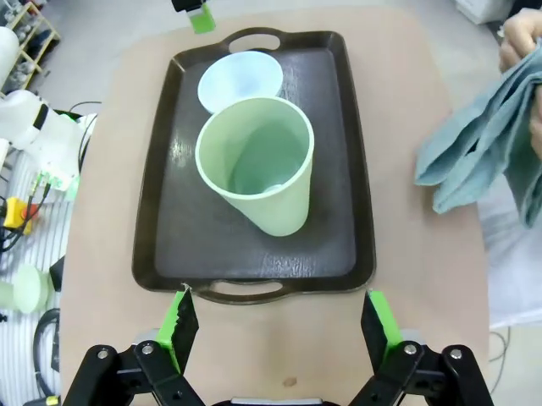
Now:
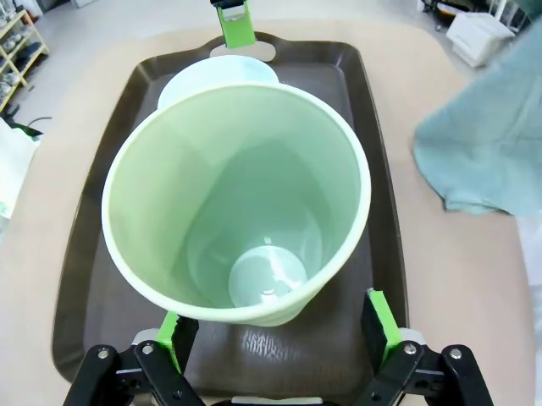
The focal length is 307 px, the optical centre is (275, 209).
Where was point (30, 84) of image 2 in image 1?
[46, 69]
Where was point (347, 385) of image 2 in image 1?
[337, 273]
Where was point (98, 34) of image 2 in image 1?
[108, 15]
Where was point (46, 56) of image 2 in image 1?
[57, 41]
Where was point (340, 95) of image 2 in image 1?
[330, 73]
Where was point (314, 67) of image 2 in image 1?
[310, 51]
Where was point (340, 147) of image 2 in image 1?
[305, 123]
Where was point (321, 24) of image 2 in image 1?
[316, 11]
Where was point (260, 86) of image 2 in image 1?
[267, 97]
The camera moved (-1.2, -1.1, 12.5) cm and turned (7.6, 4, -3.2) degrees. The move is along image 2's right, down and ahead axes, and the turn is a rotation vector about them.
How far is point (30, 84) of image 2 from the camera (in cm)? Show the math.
Match in image 1: (46, 69)
Lens distortion: too large to triangulate
Depth by eye ≈ 198.6 cm
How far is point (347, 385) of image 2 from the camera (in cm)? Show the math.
Match in image 1: (337, 273)
Lens distortion: too large to triangulate
Depth by eye ≈ 19.3 cm
